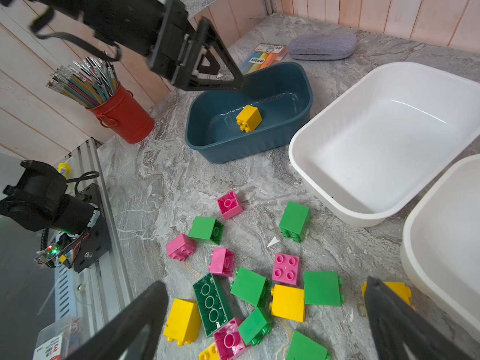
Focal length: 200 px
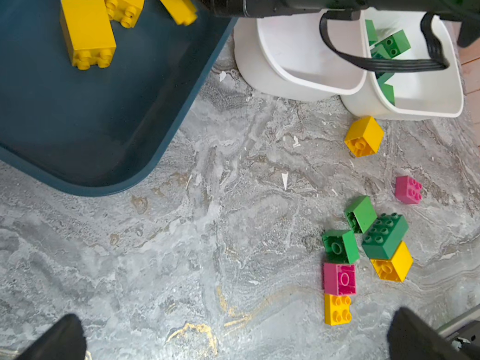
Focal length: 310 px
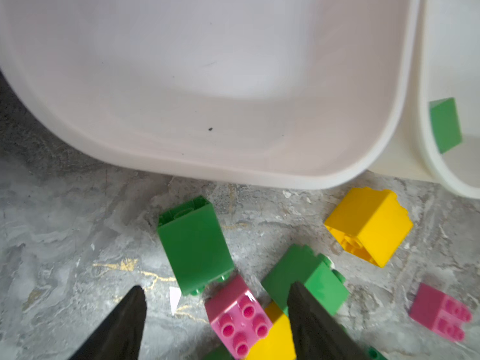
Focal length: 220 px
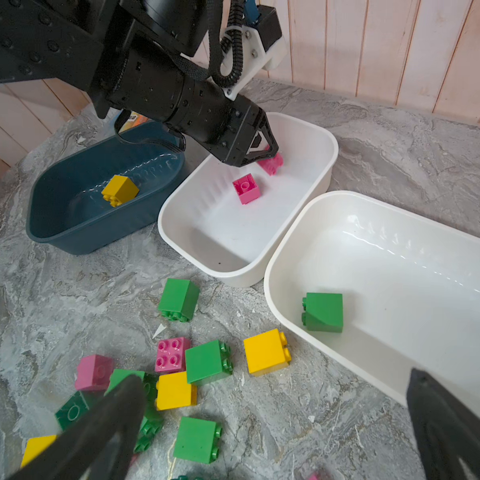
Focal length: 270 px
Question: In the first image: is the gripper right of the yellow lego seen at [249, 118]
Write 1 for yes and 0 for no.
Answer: 1

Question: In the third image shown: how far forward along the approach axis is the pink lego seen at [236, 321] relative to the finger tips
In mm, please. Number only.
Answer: 22

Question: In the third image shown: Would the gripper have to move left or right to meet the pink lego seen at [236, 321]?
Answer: right

